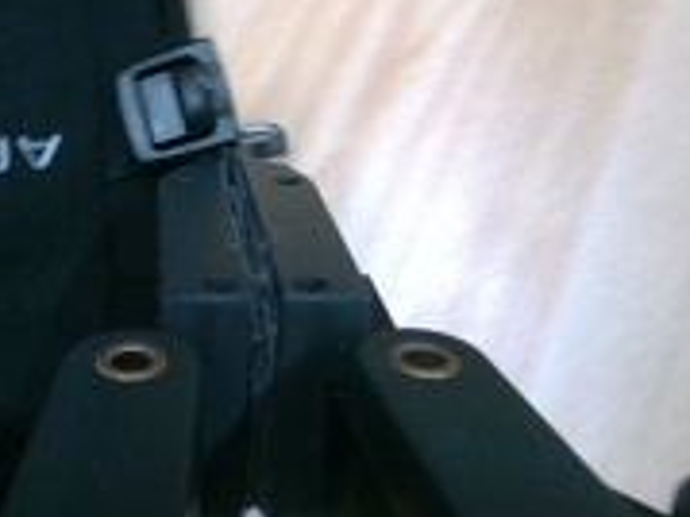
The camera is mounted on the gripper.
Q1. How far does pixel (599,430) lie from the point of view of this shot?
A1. Close to 13.2 cm.

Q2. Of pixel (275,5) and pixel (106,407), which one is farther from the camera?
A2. Pixel (275,5) sits farther back.

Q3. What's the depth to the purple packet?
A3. I can't answer that: there isn't a purple packet in the photo.

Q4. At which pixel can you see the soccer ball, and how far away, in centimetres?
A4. No soccer ball in view, so I can't say.

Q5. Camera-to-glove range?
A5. I'd need a view that shows the glove, and this one doesn't.

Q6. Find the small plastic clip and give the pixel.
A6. (190,106)

